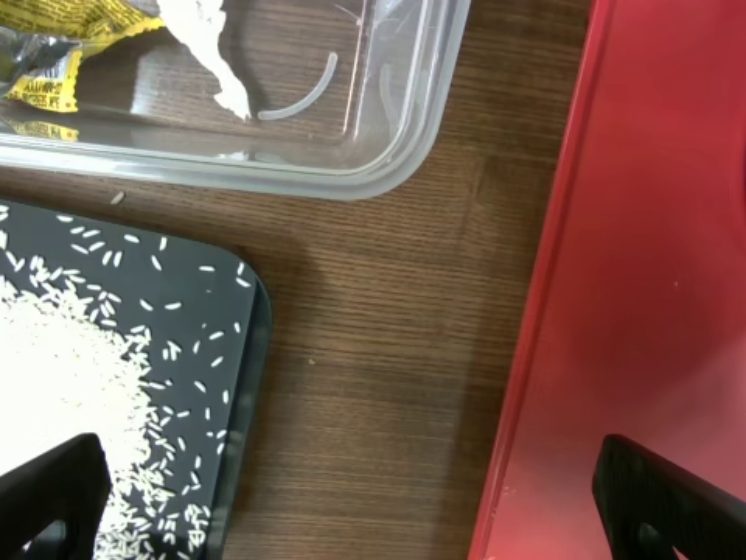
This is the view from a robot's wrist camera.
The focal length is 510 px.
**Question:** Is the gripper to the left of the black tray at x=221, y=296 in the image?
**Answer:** no

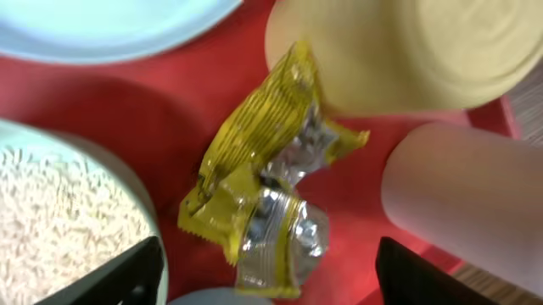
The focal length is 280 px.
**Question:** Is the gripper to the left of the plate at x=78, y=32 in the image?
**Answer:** no

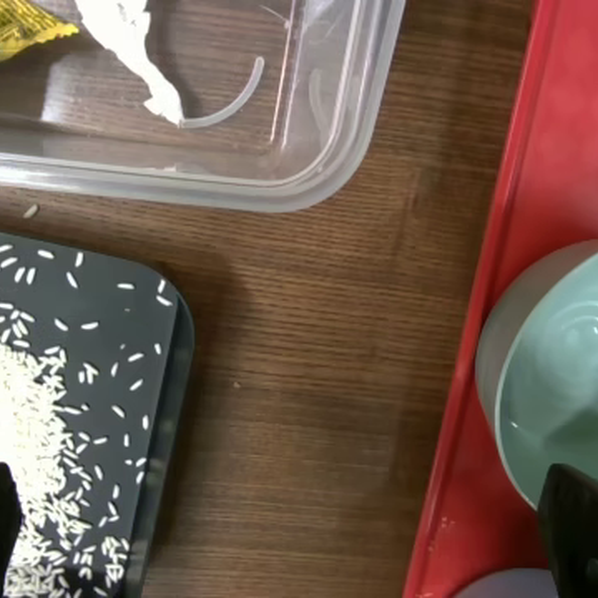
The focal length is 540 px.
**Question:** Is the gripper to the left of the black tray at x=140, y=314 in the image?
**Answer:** no

